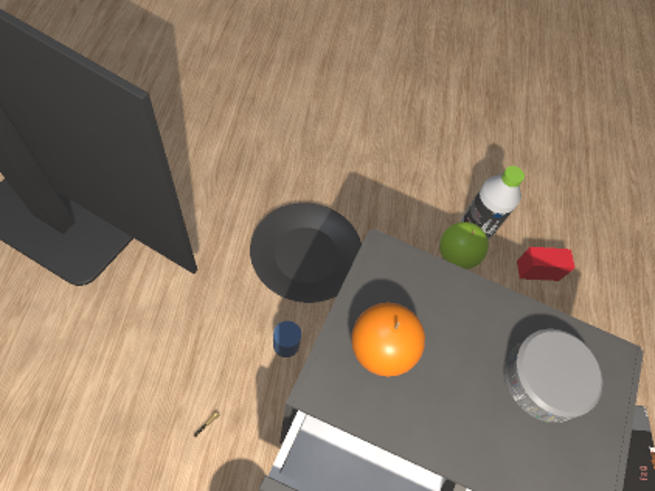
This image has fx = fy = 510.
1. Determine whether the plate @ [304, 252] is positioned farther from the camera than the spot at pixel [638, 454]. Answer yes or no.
yes
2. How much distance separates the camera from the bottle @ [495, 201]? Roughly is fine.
About 78 centimetres from the camera.
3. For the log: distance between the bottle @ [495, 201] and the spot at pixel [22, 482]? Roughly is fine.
74 centimetres
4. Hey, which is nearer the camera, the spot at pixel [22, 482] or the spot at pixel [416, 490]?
It's the spot at pixel [416, 490].
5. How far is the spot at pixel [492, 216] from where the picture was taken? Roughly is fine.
80 centimetres, roughly.
